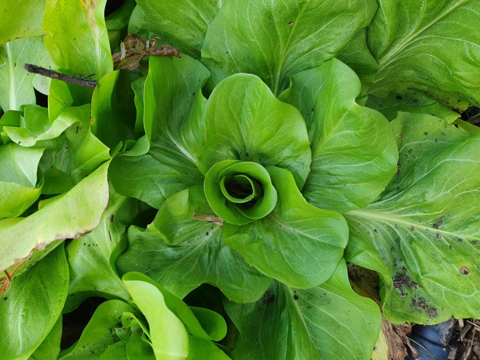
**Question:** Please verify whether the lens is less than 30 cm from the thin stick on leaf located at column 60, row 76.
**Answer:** No

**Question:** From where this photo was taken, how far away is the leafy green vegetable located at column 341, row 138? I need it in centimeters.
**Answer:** Somewhere near 46.6 cm.

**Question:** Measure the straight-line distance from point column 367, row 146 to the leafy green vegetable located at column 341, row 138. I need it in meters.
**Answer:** It comes to 0.022 m.

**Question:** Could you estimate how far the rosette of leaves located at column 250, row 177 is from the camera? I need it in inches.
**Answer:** I'd say 19.3 in.

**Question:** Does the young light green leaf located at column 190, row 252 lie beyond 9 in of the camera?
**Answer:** Yes

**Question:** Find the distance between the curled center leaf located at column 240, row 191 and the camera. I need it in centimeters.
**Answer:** About 51.6 cm from the camera.

